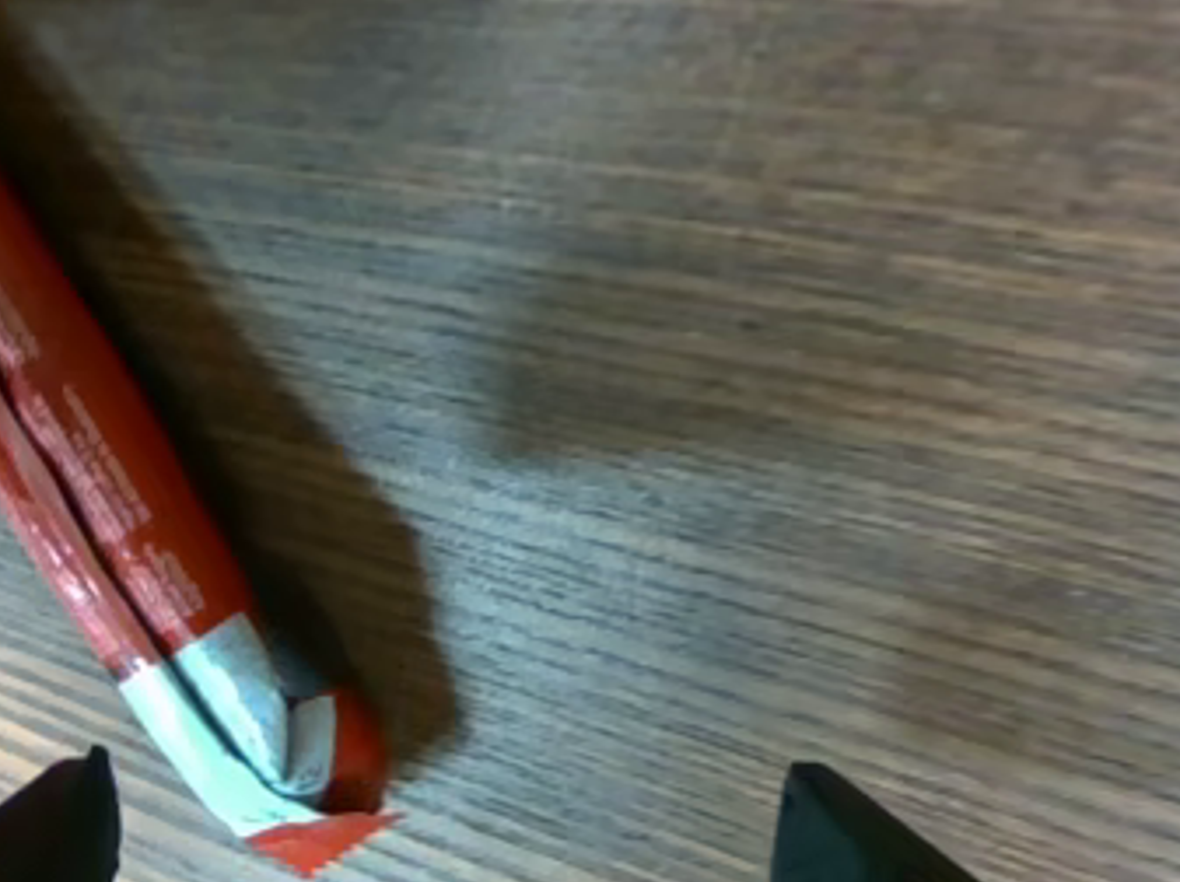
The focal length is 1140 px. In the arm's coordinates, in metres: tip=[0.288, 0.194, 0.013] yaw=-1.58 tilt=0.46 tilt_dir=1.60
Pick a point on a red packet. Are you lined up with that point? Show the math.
Red packet: at (271, 750)
Going straight down, the gripper lands at: (557, 644)
Error right in the picture ≈ -0.026 m
Error up in the picture ≈ -0.014 m
Picture right, in the arm's axes = (cos(yaw), sin(yaw)) = (cos(-1.58), sin(-1.58)) = (-0.009, -1.000)
Picture up, in the arm's axes = (-sin(yaw), cos(yaw)) = (1.000, -0.009)
Move = error right × picture right + error up × picture up = -0.026 × (-0.009, -1.000) + (-0.014) × (1.000, -0.009) = (-0.014, 0.026) m
New position = tip + move = (0.288, 0.194) + (-0.014, 0.026) = (0.274, 0.220) m
Length of the move = √((-0.014)² + 0.026²) = 0.030 m
Lined up (within 0.02 m)? 0.030 ≥ 0.02, so no
